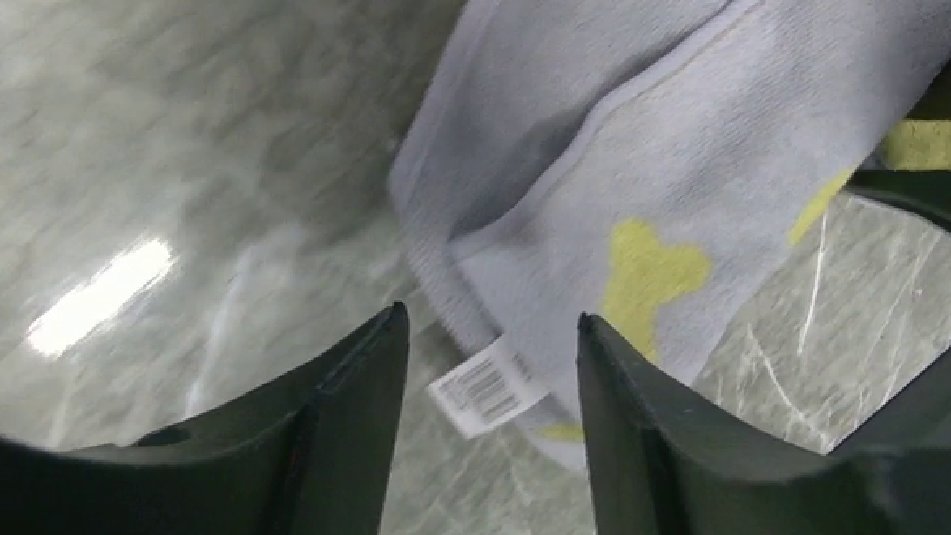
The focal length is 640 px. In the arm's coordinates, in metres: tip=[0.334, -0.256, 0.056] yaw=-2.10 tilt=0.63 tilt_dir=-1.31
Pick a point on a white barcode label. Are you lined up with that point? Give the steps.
White barcode label: pixel (488, 391)
Going straight down, the gripper lands at: (442, 269)
Gap right in the picture ≈ 0.011 m
Gap up in the picture ≈ -0.043 m
Picture right, in the arm's axes = (cos(yaw), sin(yaw)) = (cos(-2.10), sin(-2.10)) = (-0.505, -0.863)
Picture up, in the arm's axes = (-sin(yaw), cos(yaw)) = (0.863, -0.505)
Move = gap right × picture right + gap up × picture up = 0.011 × (-0.505, -0.863) + (-0.043) × (0.863, -0.505) = (-0.043, 0.012) m
Goal = tip + move = (0.334, -0.256) + (-0.043, 0.012) = (0.291, -0.244) m
Length of the move = √((-0.043)² + 0.012²) = 0.045 m
Lined up (within 0.02 m)? 0.045 ≥ 0.02, so no
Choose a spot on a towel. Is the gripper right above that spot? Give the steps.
Towel: pixel (621, 156)
Going straight down, the gripper lands at: (442, 269)
Gap right in the picture ≈ 0.059 m
Gap up in the picture ≈ 0.023 m
Picture right, in the arm's axes = (cos(yaw), sin(yaw)) = (cos(-2.10), sin(-2.10)) = (-0.505, -0.863)
Picture up, in the arm's axes = (-sin(yaw), cos(yaw)) = (0.863, -0.505)
Move = gap right × picture right + gap up × picture up = 0.059 × (-0.505, -0.863) + 0.023 × (0.863, -0.505) = (-0.010, -0.063) m
Goal = tip + move = (0.334, -0.256) + (-0.010, -0.063) = (0.324, -0.319) m
Length of the move = √((-0.010)² + (-0.063)²) = 0.064 m
Lined up (within 0.02 m)? 0.064 ≥ 0.02, so no
